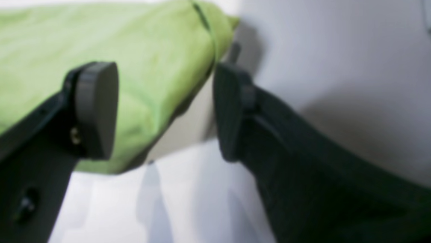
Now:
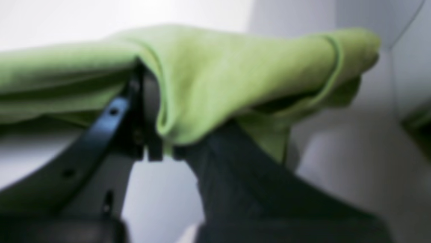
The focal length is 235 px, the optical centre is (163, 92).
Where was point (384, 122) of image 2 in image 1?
[423, 29]
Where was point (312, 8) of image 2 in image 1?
out of view
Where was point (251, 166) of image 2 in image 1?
on the gripper
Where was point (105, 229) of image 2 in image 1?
on the gripper
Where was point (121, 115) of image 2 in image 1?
on the gripper
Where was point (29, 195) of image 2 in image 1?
on the gripper
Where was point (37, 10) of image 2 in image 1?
out of view
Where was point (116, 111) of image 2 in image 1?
on the gripper
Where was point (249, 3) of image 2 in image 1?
out of view
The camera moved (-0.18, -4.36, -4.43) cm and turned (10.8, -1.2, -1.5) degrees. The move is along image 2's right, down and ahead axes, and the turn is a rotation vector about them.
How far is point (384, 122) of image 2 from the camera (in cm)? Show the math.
Match in image 1: (423, 29)
Lens distortion: too large to triangulate
Depth by eye ≈ 25.0 cm
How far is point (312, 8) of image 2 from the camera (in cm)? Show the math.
Match in image 1: out of view, so can't triangulate
Depth by eye ≈ 34.6 cm
